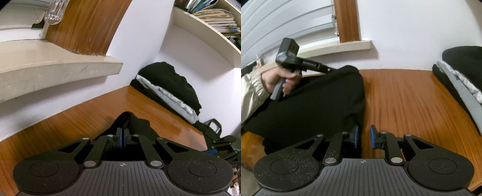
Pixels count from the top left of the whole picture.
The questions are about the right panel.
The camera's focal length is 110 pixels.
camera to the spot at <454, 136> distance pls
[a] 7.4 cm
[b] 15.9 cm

[b] 15.9 cm

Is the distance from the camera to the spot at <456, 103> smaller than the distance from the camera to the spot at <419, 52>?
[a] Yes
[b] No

[a] Yes

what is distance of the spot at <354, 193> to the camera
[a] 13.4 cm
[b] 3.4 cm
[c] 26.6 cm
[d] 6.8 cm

[b] 3.4 cm

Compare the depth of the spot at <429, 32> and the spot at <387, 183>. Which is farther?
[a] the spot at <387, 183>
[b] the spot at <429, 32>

[b] the spot at <429, 32>

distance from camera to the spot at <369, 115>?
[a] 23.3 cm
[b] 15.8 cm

[a] 23.3 cm

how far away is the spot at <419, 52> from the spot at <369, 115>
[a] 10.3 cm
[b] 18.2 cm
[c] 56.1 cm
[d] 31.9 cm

[d] 31.9 cm

